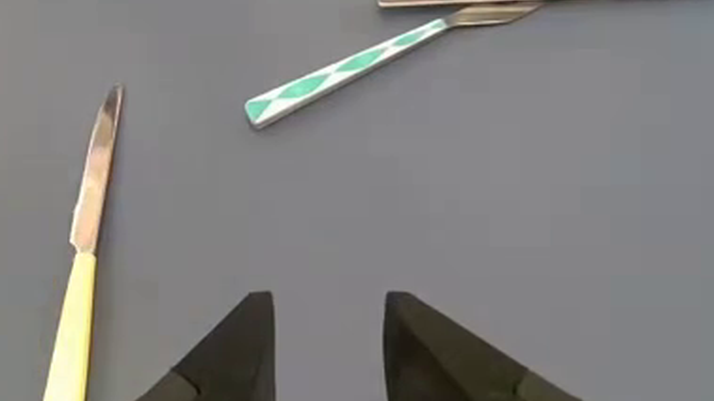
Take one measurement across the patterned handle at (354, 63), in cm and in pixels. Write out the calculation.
Actual span: about 12.1 cm
Endpoints: (248, 117), (444, 19)
Span in pixels = sqrt((444 - 248)^2 + (117 - 19)^2) = 219 px
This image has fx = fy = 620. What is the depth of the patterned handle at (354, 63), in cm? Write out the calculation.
Depth = focal length * actual span / span in pixels = 620 * 12.1 / 219 = 34.3 cm
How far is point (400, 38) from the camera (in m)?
0.337
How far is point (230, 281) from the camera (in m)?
0.311
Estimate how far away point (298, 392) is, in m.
0.286
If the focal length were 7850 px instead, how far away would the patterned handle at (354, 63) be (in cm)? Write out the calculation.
Depth = focal length * actual span / span in pixels = 7850 * 12.1 / 219 = 433.7 cm
